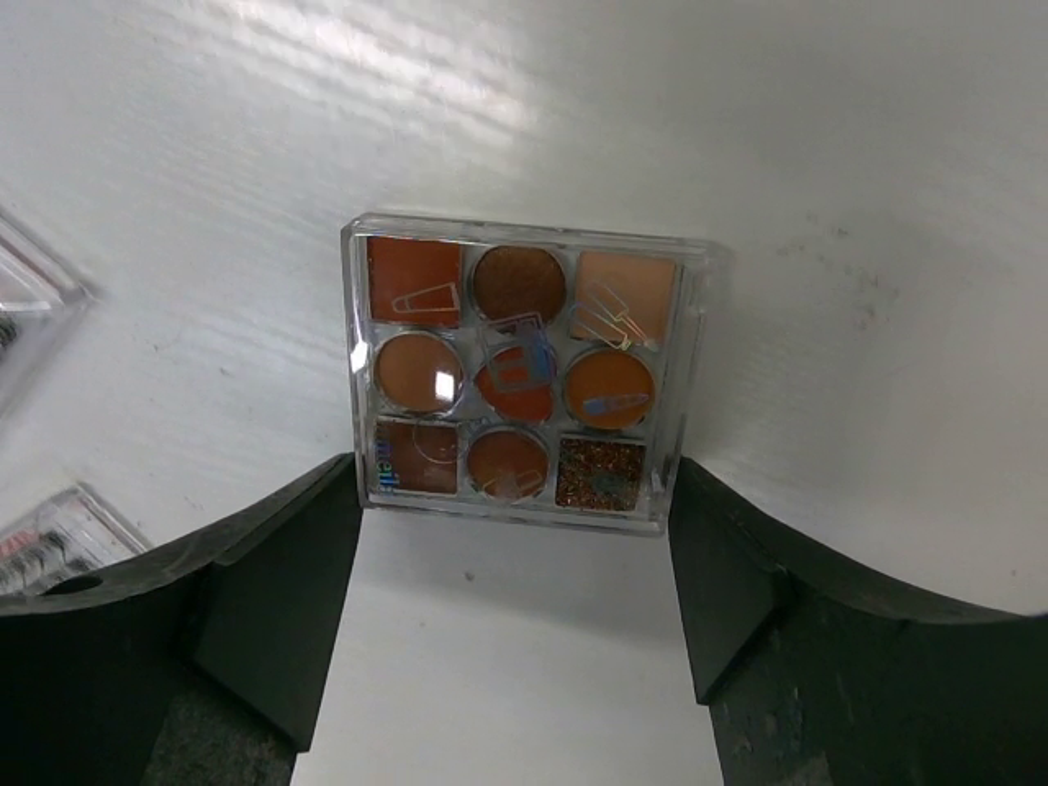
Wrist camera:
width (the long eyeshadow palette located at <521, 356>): 6.9cm
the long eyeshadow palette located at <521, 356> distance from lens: 12.7cm
